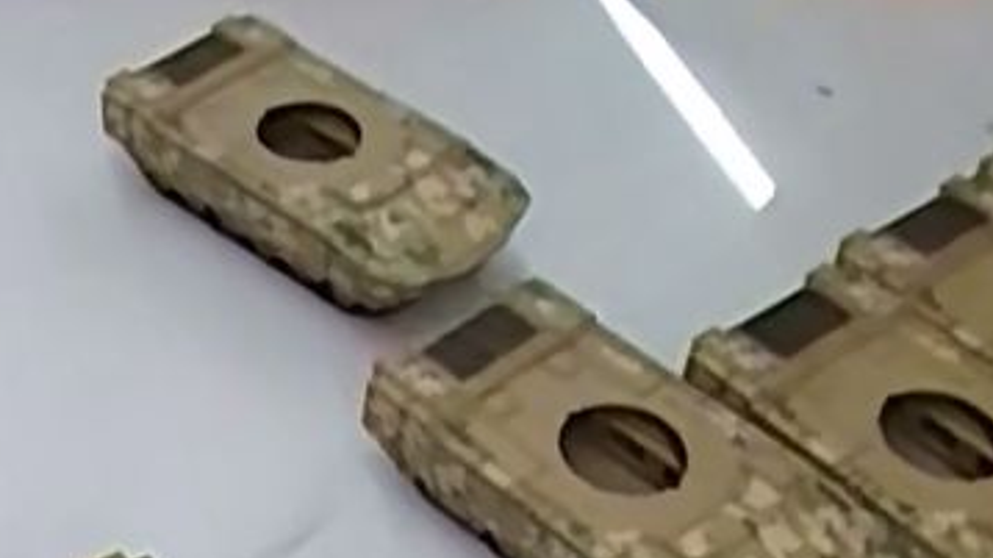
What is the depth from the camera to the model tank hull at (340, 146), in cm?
42.1
